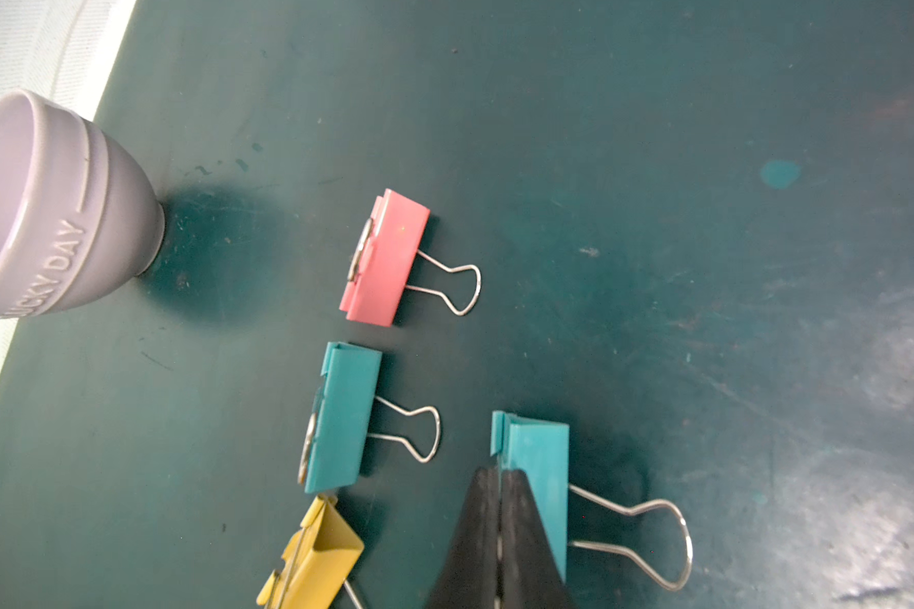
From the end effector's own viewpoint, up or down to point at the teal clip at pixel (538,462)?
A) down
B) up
B
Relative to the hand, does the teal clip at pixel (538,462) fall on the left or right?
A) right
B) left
A
